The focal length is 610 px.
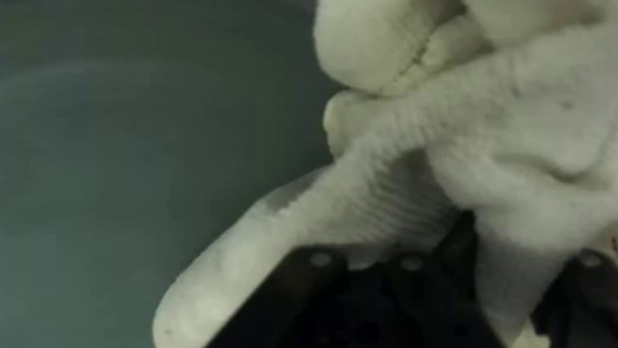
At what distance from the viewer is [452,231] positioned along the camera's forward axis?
0.457 ft

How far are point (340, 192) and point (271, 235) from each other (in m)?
0.021

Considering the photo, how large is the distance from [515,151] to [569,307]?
0.032 meters

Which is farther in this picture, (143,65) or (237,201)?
(237,201)

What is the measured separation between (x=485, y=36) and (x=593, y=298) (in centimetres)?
5.7

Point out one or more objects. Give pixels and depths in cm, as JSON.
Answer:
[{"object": "cream-white towel", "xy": [527, 111], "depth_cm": 11.7}]

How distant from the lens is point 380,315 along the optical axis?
11.0 centimetres

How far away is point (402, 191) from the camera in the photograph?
13.4cm

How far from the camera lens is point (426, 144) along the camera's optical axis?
127mm

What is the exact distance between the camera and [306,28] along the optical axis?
0.176 metres

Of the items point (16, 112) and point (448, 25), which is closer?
point (448, 25)

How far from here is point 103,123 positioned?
0.615ft

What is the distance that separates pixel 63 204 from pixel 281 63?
82 millimetres

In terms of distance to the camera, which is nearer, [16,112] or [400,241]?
[400,241]

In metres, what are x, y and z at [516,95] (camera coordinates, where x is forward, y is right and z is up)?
(0.117, 0.041, 0.015)

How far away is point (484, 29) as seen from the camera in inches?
4.92

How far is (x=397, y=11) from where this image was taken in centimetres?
13.0

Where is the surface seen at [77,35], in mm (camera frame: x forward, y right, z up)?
(170, -61, 37)
